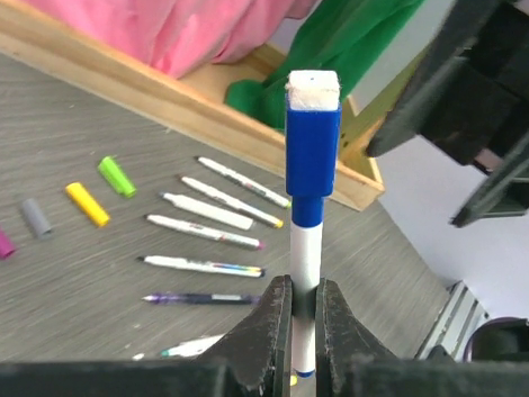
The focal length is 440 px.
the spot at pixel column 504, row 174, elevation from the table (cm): 27.7
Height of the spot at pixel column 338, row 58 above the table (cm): 16.5
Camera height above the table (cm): 31.9
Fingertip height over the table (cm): 22.4
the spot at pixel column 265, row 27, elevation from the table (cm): 8.5
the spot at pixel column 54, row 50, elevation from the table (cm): 3.0
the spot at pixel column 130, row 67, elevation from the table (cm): 5.0
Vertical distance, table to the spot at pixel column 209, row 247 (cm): 0.0
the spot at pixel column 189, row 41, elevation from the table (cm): 6.8
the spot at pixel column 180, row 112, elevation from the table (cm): 2.7
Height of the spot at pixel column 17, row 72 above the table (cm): 0.0
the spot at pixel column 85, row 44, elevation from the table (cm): 5.0
